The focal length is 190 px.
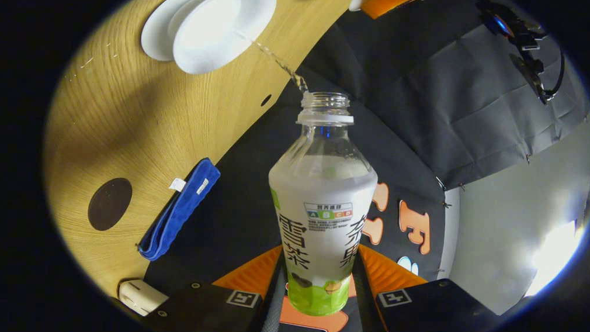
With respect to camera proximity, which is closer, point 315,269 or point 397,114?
point 315,269

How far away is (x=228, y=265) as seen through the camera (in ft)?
1.382

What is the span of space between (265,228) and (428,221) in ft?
2.656

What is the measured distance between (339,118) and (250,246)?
1.634ft

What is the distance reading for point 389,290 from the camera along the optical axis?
0.067 meters

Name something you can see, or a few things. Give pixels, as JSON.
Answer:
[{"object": "water bottle", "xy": [322, 210]}]

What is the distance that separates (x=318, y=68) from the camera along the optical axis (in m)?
0.753

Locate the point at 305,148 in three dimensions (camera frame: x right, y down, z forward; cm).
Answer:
(0.5, -1.0, 9.0)

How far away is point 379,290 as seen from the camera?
6.9 centimetres

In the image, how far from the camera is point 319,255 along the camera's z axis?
91 millimetres

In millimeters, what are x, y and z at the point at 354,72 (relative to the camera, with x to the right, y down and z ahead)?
(278, -518, 772)

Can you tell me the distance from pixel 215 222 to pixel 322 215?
482mm

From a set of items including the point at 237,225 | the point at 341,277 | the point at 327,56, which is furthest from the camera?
the point at 327,56

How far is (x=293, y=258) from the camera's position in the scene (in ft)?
0.333

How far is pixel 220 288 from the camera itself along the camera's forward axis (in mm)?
70

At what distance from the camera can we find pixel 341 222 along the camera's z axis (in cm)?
8.2

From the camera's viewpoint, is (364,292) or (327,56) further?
(327,56)

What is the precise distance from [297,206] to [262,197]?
0.489m
